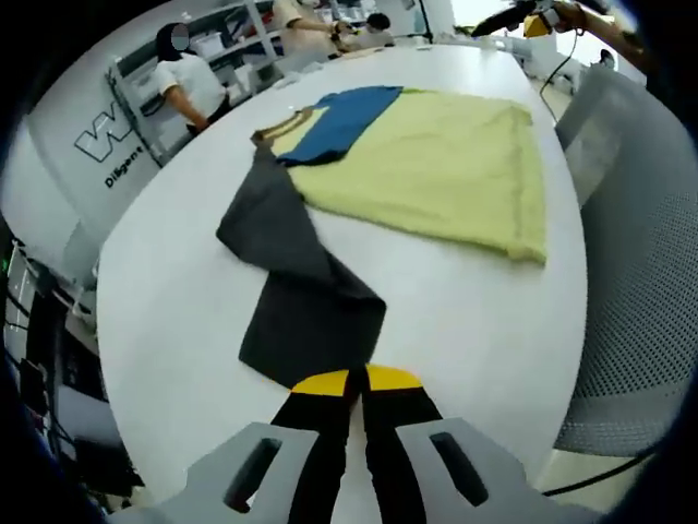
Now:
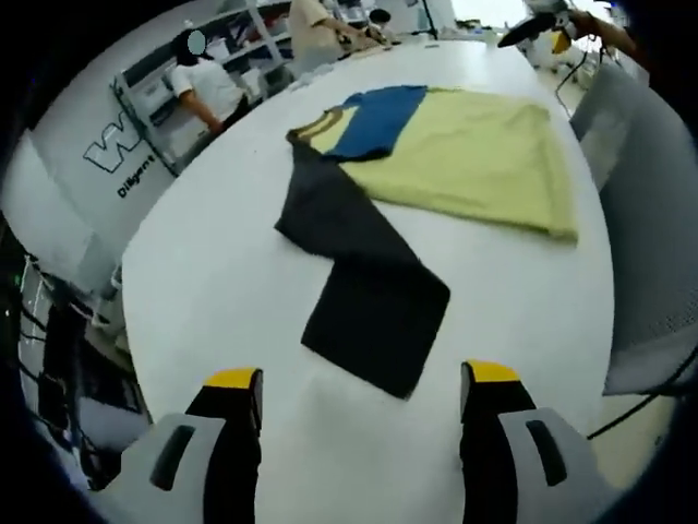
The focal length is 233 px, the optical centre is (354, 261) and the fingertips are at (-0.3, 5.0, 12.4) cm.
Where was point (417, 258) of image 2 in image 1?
[345, 274]
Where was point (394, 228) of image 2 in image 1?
[320, 240]
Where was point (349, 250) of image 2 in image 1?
[279, 262]
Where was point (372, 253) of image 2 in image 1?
[300, 266]
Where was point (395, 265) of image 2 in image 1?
[324, 279]
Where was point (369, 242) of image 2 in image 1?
[297, 254]
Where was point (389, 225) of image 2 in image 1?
[317, 237]
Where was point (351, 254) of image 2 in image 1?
[282, 266]
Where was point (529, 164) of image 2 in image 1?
[499, 173]
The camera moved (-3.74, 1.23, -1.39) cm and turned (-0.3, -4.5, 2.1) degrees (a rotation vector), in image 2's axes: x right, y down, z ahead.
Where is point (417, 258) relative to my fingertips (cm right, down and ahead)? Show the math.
Match in image 1: (345, 274)
Lens distortion: small
Corrected for the turn = (345, 274) rotated by (0.3, 4.5, -2.1) degrees = (364, 273)
Disparity in x = 364 - 417 = -53 px
Pixels from centre = 364 - 354 = 10 px
Depth = (focal length * move right - pixels from centre * move ahead) / disparity = (233 * (-3.74) - 10 * (-1.39)) / (-53) = (-871.42 - (-13.9)) / (-53) = -857.52 / (-53) = 16.2 cm
Right of the camera ~ 4.5 cm
Down from the camera ~ -0.3 cm
From the fingertips = (right, down, depth) - fingertips = (4.5, -0.3, 16.2) - (-0.3, 5.0, 12.4) = (4.8, -5.3, 3.8) cm
Between the fingers? no
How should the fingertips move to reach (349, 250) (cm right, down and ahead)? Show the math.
Match in image 1: (279, 262)
Lens distortion: small
Corrected for the turn = (279, 262) rotated by (0.3, 4.5, -2.1) degrees = (299, 263)
Disparity in x = 299 - 349 = -50 px
Pixels from centre = 299 - 354 = -55 px
Depth = (focal length * move right - pixels from centre * move ahead) / disparity = (233 * (-3.74) - (-55) * (-1.39)) / (-50) = (-871.42 - 76.45) / (-50) = -947.87 / (-50) = 19.0 cm
Right of the camera = (x - centre x) * depth / focal length = (349 - 354) * 19.0 / 233 = -0.4 cm
Down from the camera = (y - centre y) * depth / focal length = (250 - 261) * 19.0 / 233 = -0.9 cm
From the fingertips = (right, down, depth) - fingertips = (-0.4, -0.9, 19.0) - (-0.3, 5.0, 12.4) = (-0.1, -5.9, 6.6) cm
Between the fingers? no
